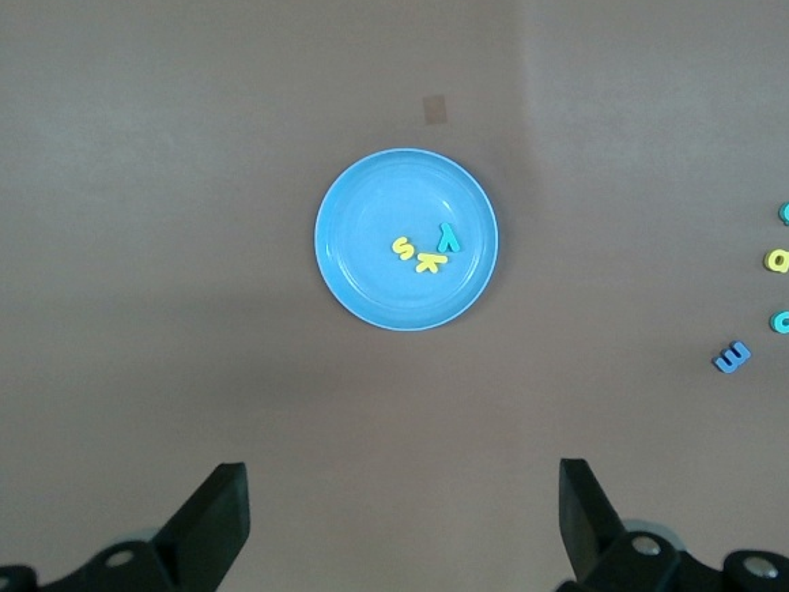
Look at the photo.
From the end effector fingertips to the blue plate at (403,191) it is 444 mm.
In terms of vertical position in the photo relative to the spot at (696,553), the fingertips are further up.
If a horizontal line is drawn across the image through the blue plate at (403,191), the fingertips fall below it.
